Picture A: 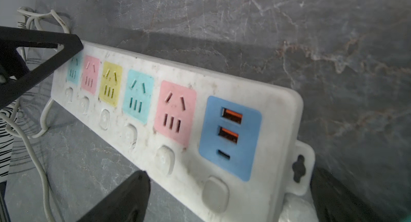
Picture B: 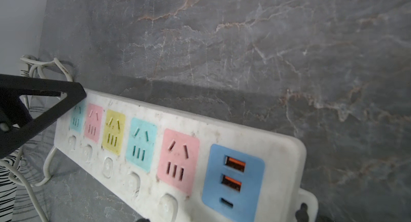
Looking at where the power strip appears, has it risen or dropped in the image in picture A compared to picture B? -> risen
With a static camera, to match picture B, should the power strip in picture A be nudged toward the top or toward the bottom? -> toward the bottom
